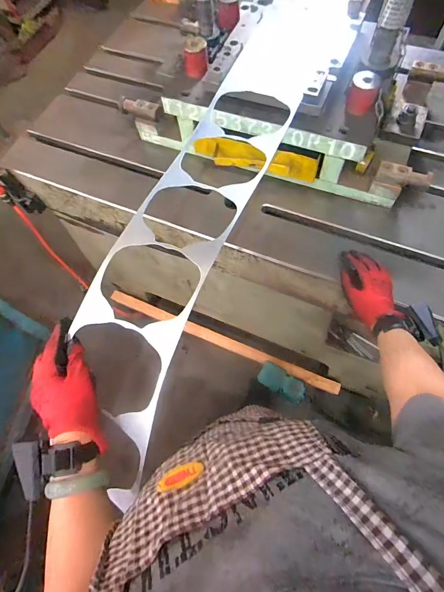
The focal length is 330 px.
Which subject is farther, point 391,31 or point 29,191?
point 29,191

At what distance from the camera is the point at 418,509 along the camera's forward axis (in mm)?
214

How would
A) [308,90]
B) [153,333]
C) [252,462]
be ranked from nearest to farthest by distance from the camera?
[252,462]
[153,333]
[308,90]

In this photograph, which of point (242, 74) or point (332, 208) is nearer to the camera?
point (242, 74)

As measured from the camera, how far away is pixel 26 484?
1.310 feet

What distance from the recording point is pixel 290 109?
0.603 meters

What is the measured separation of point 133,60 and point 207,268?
0.925 m

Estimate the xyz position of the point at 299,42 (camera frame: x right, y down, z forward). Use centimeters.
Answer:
(15.8, -51.6, 68.0)

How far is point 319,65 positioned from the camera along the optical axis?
0.630 meters

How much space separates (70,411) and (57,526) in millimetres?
121

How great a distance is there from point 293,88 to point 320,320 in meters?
0.747

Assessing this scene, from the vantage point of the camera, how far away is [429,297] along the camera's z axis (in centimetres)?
85.7

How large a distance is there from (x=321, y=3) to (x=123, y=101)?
1.609 ft

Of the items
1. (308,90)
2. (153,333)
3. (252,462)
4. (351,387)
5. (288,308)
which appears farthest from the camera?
(351,387)

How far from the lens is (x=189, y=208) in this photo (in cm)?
76.2

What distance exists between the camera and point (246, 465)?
1.011 ft

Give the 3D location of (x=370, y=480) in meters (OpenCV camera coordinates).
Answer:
(0.111, 0.137, 0.248)

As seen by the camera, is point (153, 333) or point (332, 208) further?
point (332, 208)

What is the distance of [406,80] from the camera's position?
32.58 inches

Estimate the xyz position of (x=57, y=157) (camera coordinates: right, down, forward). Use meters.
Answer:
(-0.426, -0.359, 0.864)

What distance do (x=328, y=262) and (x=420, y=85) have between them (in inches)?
20.02

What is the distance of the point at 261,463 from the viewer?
1.002 ft

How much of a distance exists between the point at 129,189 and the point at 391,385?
0.752m
